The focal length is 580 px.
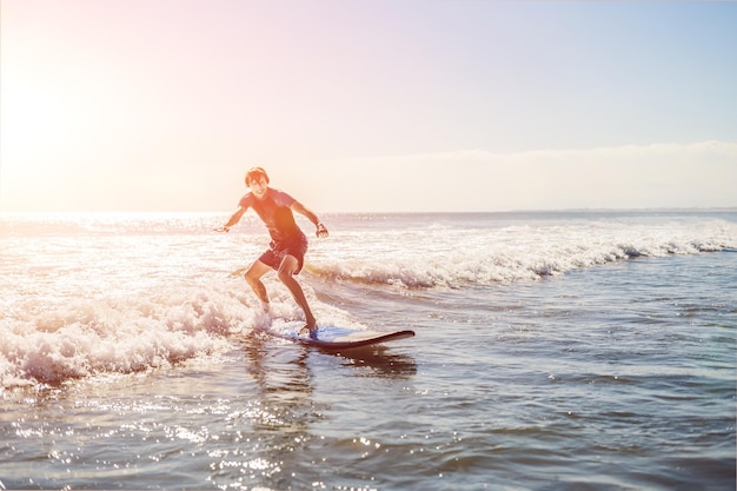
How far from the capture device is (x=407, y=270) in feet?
58.8

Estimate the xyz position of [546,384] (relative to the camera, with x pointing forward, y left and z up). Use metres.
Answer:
(6.50, -1.99, -1.55)

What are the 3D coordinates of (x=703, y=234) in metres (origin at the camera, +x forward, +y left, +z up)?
(35.41, -20.38, 0.64)

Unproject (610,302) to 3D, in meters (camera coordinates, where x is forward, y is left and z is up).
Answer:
(13.09, -5.44, -1.27)

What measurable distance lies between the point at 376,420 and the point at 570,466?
1.79 meters

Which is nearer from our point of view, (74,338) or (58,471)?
(58,471)

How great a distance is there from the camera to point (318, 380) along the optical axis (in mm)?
7020

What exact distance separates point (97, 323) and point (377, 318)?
549 centimetres

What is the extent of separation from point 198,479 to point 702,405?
4.69 m

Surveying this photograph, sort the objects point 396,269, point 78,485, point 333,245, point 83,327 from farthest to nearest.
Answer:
point 333,245 > point 396,269 > point 83,327 > point 78,485

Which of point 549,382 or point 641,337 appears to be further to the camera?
point 641,337

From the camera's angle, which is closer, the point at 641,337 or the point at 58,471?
the point at 58,471

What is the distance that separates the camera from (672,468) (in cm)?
425

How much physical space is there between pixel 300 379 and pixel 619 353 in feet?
14.3

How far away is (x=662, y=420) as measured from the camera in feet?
17.2

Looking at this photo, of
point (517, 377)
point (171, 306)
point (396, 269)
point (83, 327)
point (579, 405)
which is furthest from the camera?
point (396, 269)

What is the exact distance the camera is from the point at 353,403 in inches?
238

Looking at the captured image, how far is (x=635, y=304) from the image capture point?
12430 mm

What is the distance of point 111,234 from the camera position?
1706 inches

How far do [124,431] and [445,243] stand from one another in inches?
1056

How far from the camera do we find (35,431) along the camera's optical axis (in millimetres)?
5172

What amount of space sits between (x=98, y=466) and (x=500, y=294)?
1203cm

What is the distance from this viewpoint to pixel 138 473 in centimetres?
428
